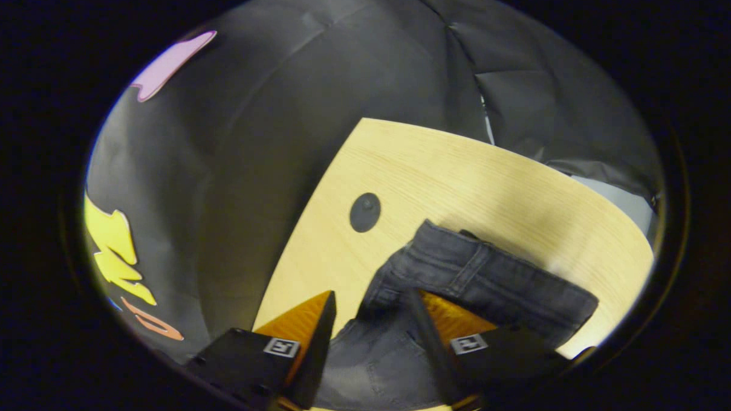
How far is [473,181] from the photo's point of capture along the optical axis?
0.16 m

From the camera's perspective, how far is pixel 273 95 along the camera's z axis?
0.23 metres

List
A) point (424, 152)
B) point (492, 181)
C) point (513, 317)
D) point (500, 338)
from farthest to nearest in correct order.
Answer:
point (424, 152), point (492, 181), point (513, 317), point (500, 338)

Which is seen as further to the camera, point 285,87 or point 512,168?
point 285,87

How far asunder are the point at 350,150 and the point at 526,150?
75.8 centimetres

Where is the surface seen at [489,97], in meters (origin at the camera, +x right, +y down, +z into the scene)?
(0.404, -0.415, 0.447)

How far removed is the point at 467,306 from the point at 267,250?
396mm

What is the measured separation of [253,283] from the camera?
387 mm

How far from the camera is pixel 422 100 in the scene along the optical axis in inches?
14.03

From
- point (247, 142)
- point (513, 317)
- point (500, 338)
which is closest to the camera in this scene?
point (500, 338)

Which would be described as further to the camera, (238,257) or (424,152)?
(238,257)

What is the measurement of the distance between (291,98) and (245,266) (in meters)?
0.39

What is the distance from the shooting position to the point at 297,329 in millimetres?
78

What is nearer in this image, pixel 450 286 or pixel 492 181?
pixel 450 286

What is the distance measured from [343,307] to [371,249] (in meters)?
0.10

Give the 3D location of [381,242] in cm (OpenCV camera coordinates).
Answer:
(1.9, 4.8, 21.8)

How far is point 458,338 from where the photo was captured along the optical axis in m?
0.06

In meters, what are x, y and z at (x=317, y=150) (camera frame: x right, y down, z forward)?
(-0.088, -0.115, 0.337)

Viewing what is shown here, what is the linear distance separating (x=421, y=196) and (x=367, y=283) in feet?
0.43

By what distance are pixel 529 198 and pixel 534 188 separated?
0.040ft

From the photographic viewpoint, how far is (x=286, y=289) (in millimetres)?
351

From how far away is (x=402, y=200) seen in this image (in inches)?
8.53

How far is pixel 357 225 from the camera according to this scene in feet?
0.85
